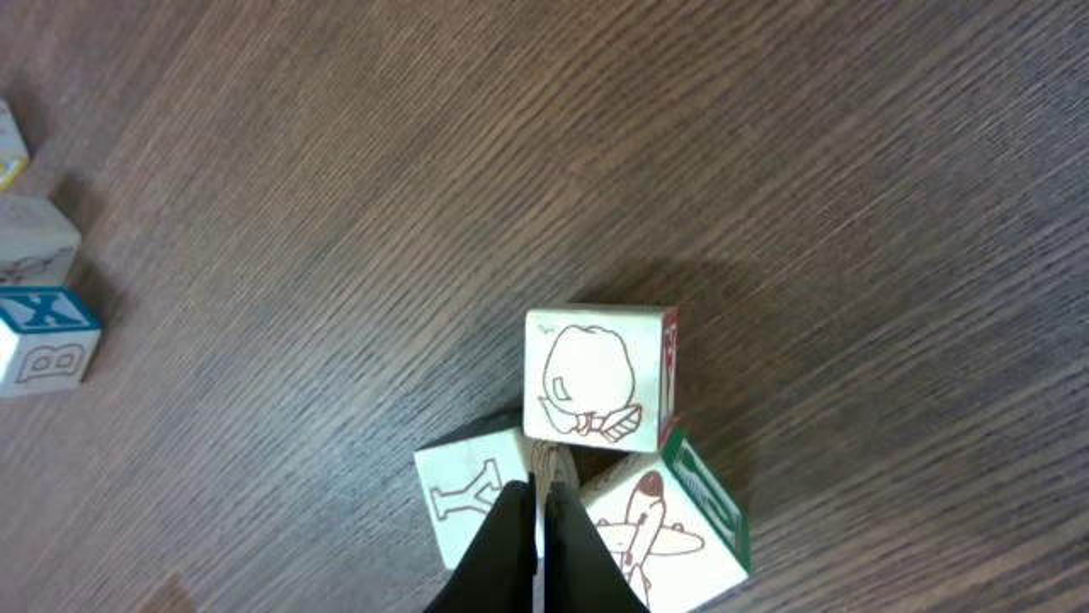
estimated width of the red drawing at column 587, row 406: 20 millimetres.
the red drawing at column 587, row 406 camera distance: 119 millimetres.
